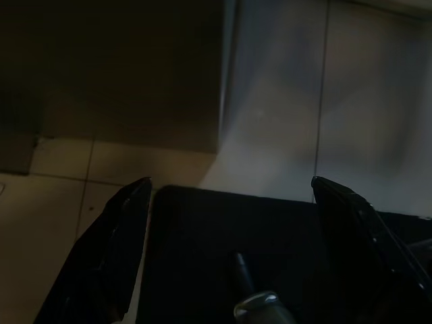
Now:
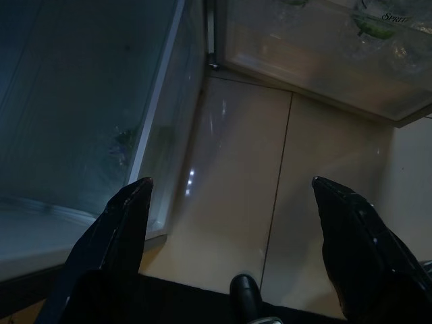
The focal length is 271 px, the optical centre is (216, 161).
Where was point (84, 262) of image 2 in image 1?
on the gripper
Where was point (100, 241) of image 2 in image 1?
on the gripper
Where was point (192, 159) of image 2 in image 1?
[235, 74]
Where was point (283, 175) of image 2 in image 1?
[325, 84]
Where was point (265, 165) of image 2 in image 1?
[307, 75]
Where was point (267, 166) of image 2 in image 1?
[309, 77]
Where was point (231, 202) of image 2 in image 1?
[277, 113]
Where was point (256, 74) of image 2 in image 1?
out of view
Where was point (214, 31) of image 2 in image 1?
out of view
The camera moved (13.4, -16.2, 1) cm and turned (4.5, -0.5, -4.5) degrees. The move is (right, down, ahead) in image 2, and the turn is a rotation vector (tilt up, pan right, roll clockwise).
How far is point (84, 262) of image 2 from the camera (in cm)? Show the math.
Match in image 1: it moves with the camera, so can't triangulate
Estimated depth: about 6.5 cm
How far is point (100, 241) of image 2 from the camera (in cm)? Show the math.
Match in image 1: it moves with the camera, so can't triangulate
Estimated depth: about 7.0 cm
